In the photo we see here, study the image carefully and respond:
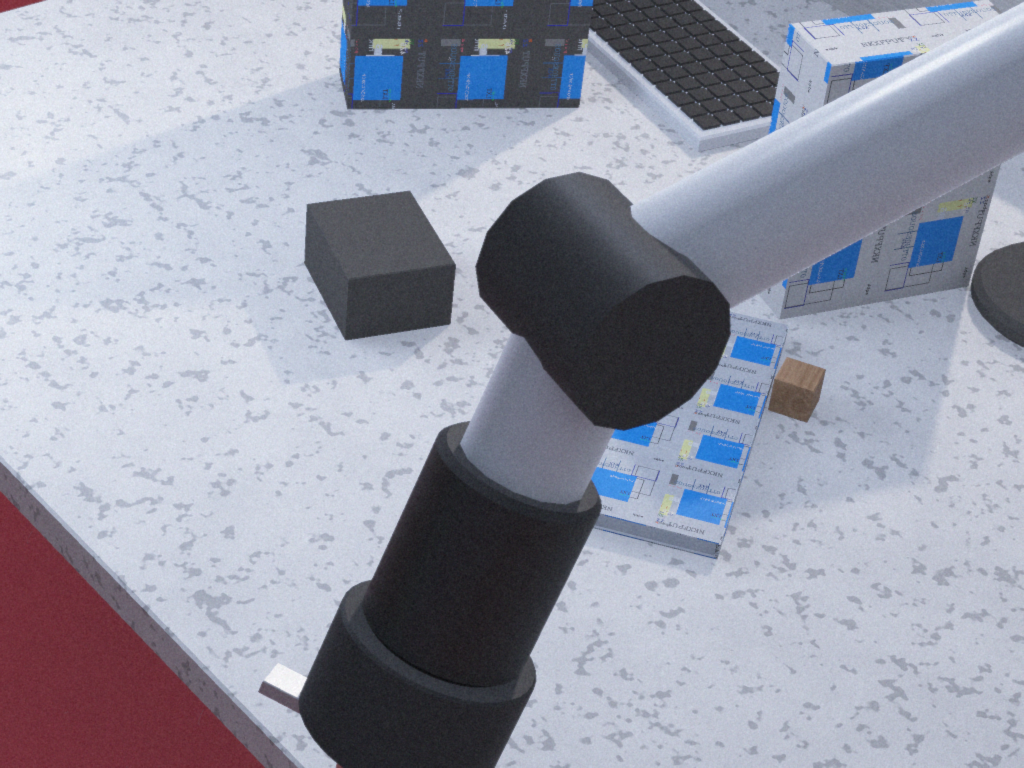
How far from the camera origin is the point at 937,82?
30.47 inches

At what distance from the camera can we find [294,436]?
141.0cm

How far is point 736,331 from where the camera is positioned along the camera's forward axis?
152.5 cm

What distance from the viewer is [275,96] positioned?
1747mm

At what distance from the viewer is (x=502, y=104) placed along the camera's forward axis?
1762 mm

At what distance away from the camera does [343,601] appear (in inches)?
32.15

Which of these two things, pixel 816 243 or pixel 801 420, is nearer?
pixel 816 243

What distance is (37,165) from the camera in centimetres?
163.6

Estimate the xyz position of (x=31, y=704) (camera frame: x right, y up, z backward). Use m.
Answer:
(-0.452, -0.302, -2.059)

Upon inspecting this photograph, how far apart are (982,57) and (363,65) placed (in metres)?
0.991

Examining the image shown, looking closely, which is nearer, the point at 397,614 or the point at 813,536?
the point at 397,614

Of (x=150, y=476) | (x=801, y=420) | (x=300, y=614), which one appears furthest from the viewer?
(x=801, y=420)

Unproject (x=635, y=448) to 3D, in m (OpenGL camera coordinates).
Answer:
(0.080, -0.042, -1.411)

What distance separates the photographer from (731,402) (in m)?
1.459

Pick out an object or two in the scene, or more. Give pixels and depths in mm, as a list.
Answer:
- box [379,265]: 1481 mm

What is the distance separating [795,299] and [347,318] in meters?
0.322

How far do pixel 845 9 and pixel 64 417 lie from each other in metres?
0.876

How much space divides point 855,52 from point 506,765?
551 millimetres
